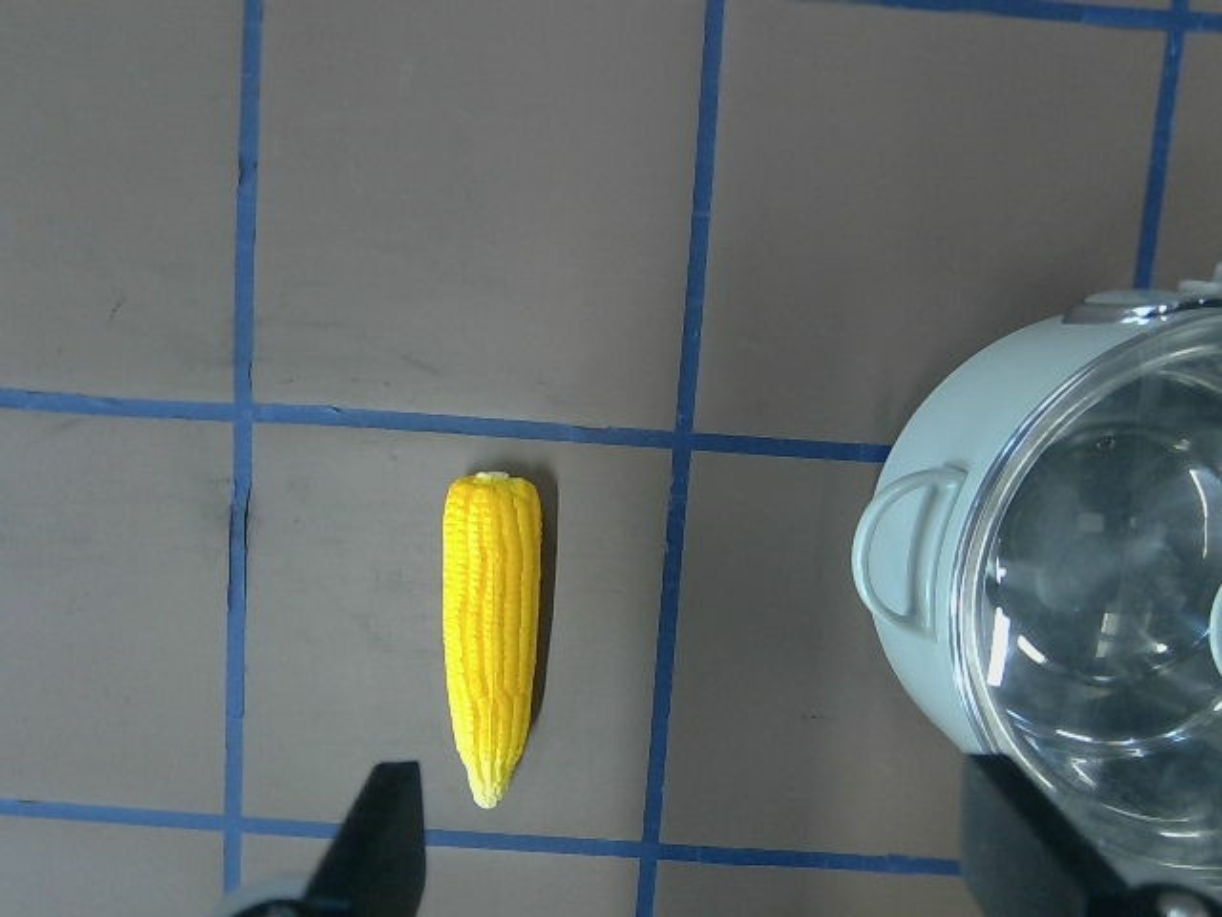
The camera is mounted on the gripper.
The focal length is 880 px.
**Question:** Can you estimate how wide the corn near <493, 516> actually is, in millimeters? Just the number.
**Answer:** 47

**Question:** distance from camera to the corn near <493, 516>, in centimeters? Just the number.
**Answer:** 44.2

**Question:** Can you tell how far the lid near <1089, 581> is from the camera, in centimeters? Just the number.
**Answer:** 44.3

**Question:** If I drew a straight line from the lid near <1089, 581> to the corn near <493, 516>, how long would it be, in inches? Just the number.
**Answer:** 11.8

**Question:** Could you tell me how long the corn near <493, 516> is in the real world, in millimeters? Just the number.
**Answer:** 181

